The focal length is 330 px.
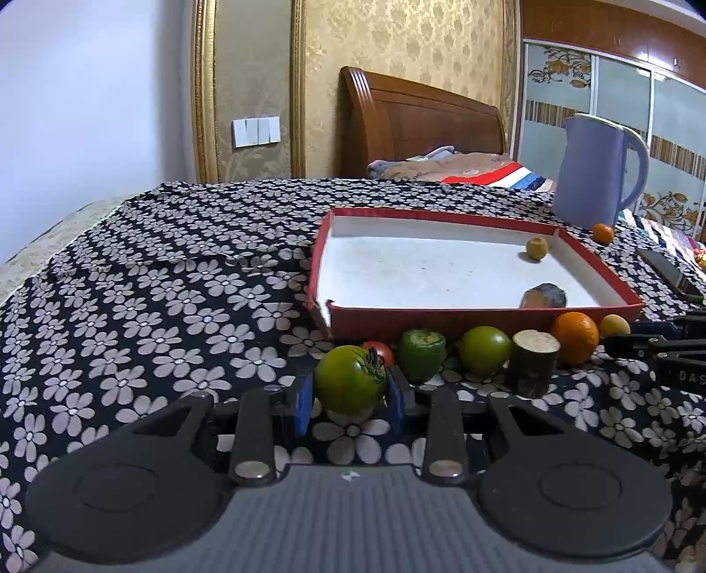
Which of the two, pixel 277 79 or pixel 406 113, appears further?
pixel 406 113

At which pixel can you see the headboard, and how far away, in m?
(419,119), 1.449 m

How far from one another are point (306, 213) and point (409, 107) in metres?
1.23

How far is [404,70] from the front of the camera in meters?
1.38

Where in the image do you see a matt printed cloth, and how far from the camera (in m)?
[155,282], 0.302 m

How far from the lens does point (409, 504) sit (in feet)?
0.17

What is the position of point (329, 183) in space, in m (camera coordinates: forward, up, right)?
(0.641, 0.221, -0.041)

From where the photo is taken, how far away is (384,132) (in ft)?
4.19

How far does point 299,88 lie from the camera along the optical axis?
0.97 meters

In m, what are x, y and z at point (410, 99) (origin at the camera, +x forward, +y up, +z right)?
(1.382, 0.935, 0.295)

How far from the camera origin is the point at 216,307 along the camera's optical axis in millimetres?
269

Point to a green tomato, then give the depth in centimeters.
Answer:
(351, 379), 13.4 centimeters

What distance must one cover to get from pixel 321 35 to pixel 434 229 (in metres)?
1.11

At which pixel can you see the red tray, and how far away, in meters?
(486, 315), 0.217 meters

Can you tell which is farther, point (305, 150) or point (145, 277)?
point (305, 150)

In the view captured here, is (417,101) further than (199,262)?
Yes

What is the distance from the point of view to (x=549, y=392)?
184 millimetres

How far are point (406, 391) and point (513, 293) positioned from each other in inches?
9.34

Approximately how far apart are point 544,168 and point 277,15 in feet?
10.47

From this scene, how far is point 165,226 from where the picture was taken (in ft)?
1.44

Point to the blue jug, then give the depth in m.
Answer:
(596, 172), 0.478 m

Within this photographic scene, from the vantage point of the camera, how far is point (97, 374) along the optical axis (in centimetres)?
18.2
